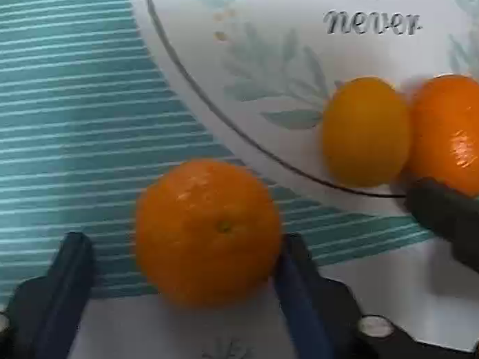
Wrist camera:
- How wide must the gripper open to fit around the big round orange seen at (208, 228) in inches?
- ~1.5 inches.
